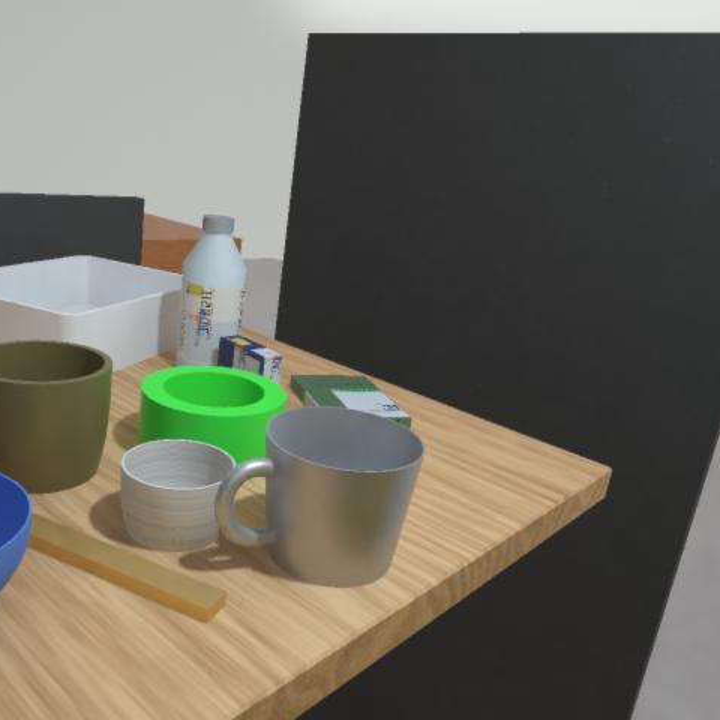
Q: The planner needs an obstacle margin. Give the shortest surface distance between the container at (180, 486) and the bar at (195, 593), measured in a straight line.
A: Roughly 18 mm
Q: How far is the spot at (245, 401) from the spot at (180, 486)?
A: Roughly 124 mm
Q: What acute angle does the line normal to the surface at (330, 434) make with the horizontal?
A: Roughly 6°
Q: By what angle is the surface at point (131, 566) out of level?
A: Roughly 1°
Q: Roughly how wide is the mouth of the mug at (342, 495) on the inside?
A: Roughly 89 mm
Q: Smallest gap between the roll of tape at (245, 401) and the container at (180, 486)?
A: Roughly 31 mm
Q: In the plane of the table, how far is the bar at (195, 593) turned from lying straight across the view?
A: Roughly 21°
